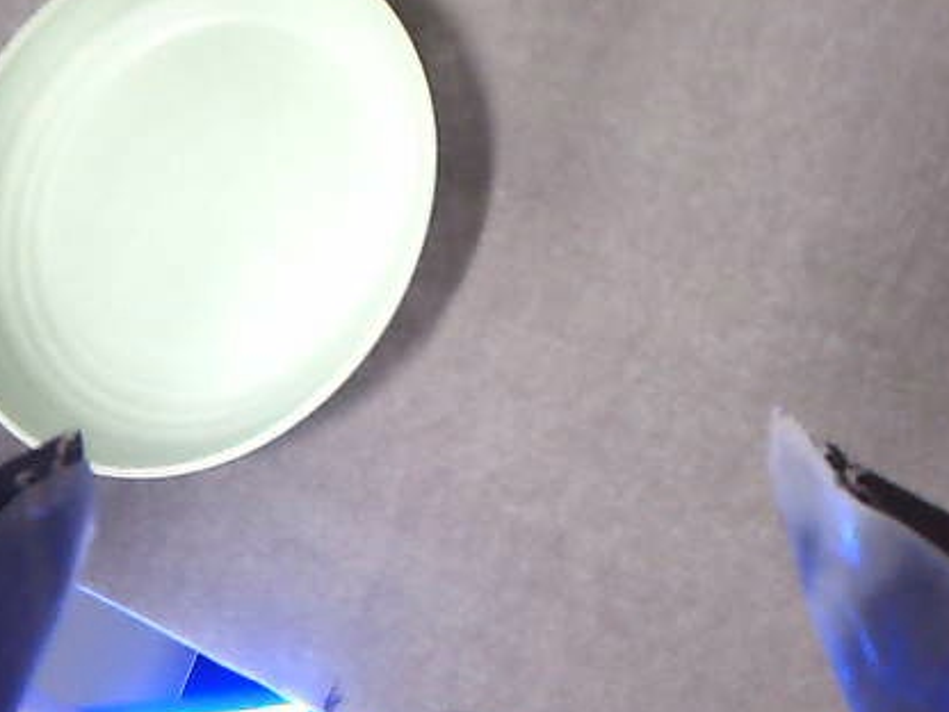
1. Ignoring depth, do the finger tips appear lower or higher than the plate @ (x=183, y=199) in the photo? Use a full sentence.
The finger tips are lower in the photo.
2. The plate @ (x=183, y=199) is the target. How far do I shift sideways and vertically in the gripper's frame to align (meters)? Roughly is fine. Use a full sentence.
The gripper should go 0.09 m to the left and 0.04 m down.
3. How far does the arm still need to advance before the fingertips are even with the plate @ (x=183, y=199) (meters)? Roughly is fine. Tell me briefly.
I'd say 0.24 m.
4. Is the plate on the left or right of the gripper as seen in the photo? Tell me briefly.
Left, no doubt.
